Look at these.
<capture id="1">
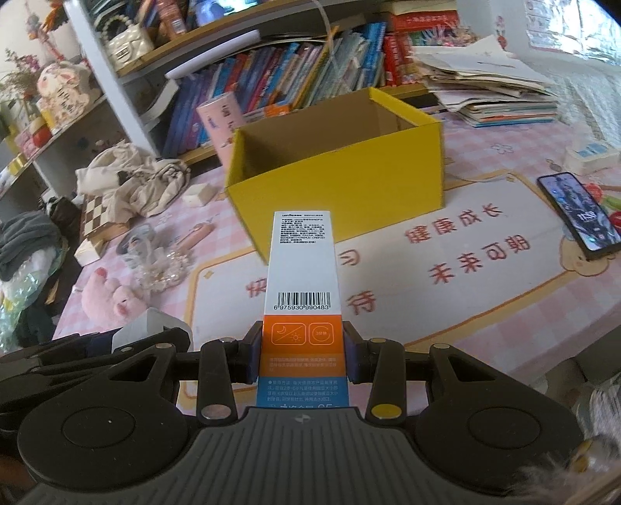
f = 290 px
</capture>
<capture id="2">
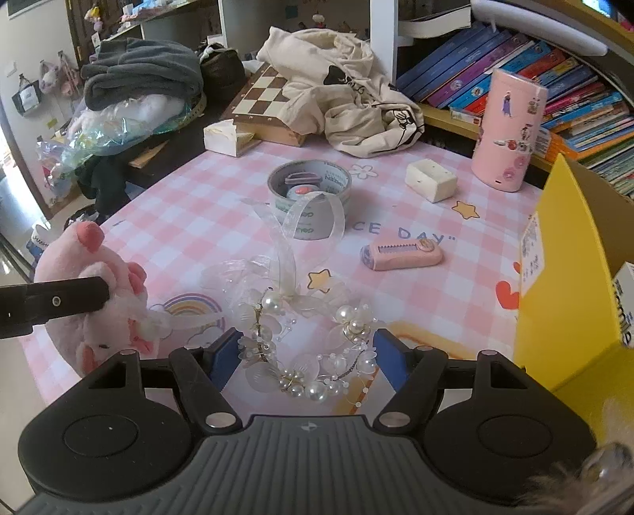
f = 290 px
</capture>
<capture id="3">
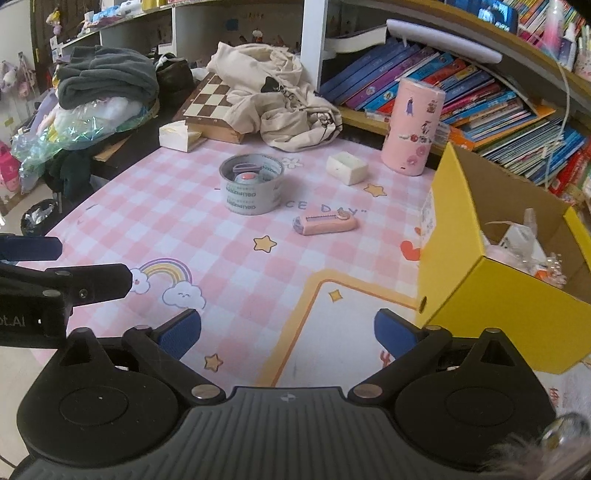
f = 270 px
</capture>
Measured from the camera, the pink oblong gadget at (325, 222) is 31.4 centimeters away.
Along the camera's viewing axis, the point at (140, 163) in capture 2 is 41.1 centimeters out.
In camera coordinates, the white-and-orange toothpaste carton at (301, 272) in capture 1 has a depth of 14.4 centimeters.
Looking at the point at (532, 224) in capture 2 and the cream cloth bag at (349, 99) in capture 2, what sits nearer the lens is the point at (532, 224) in capture 2.
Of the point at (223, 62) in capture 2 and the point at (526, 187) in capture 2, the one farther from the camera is the point at (223, 62) in capture 2.
